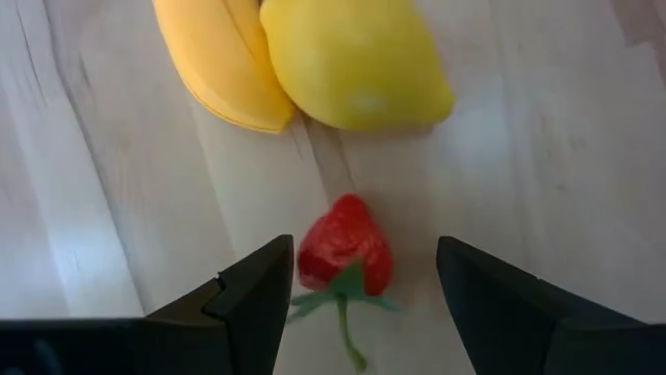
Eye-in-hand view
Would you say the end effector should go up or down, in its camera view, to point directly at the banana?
up
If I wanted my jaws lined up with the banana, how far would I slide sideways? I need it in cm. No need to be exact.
5 cm to the left
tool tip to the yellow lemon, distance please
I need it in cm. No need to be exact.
6 cm
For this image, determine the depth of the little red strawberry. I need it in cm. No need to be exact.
11 cm
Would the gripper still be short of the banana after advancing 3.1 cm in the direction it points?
no
